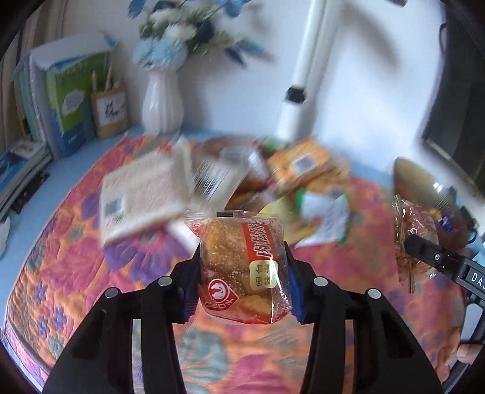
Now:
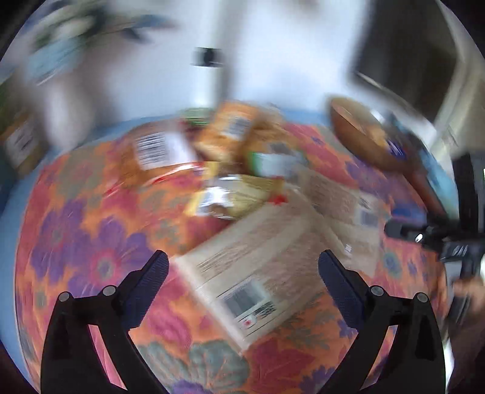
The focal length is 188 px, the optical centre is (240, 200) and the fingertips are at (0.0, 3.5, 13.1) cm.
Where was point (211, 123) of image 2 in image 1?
[283, 153]
